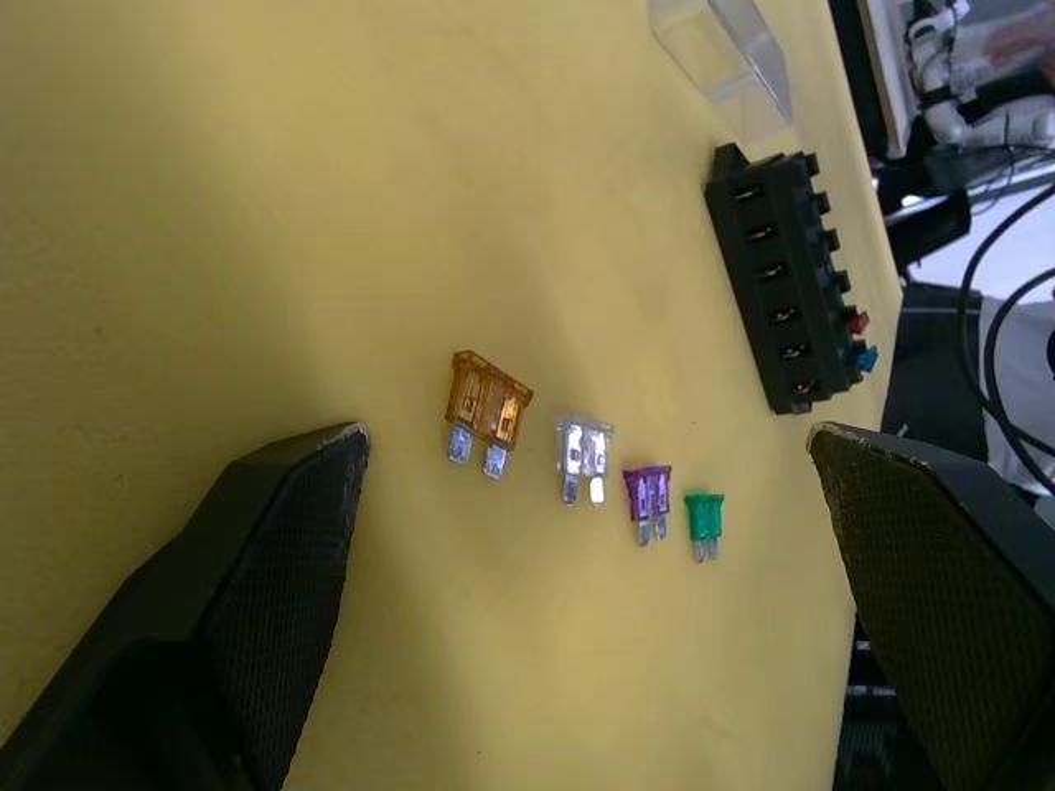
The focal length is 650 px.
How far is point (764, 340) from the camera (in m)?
0.246
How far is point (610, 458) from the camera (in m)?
0.150
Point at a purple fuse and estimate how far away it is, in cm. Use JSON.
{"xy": [650, 482], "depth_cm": 15.7}
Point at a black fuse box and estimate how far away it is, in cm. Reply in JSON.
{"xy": [767, 210], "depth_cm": 23.1}
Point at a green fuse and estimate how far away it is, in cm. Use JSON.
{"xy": [704, 506], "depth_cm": 18.0}
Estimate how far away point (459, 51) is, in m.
0.131
